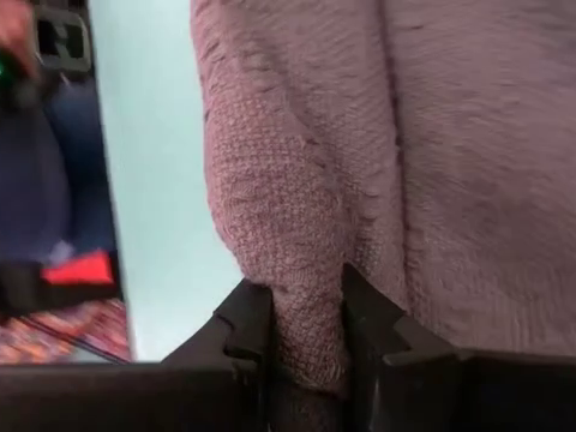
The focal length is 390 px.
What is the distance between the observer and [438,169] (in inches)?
5.02

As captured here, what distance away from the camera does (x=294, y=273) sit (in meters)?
0.09

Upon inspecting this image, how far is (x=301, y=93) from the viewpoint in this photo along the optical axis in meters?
0.10

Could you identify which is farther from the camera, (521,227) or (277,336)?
(521,227)

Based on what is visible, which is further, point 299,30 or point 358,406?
point 299,30

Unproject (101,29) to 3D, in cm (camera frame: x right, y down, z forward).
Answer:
(-17.0, -17.0, 33.8)

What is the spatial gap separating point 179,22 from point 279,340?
0.23 metres

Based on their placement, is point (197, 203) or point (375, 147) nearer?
point (375, 147)

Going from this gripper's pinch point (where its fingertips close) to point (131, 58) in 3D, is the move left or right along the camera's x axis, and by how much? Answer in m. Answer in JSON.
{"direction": "left", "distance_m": 0.126}

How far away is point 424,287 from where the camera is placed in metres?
0.12

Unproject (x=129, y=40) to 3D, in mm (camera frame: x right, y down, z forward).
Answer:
(-128, -141, 300)

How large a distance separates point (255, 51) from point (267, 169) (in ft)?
0.11

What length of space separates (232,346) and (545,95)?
0.370 feet

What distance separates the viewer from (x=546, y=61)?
0.12 metres

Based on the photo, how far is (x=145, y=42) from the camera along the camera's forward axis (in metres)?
0.28

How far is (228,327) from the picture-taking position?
6.9 cm

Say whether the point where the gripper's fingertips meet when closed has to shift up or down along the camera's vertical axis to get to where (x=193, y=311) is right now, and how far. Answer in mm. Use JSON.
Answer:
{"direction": "down", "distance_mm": 47}

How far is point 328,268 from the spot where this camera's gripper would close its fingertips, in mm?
22

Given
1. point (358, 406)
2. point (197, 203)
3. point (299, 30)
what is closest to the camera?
point (358, 406)

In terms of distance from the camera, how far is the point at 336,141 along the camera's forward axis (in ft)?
0.35

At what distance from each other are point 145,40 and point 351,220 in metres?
0.25

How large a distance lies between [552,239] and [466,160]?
0.03 m

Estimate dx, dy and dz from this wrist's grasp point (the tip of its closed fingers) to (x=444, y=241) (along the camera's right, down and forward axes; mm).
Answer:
(48, -11, 16)

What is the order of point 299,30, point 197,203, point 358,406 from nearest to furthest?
1. point 358,406
2. point 299,30
3. point 197,203

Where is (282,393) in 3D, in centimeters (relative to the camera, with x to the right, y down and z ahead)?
(-0.1, 3.8, 8.4)

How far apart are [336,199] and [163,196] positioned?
210 millimetres

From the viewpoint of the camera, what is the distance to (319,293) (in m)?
0.09
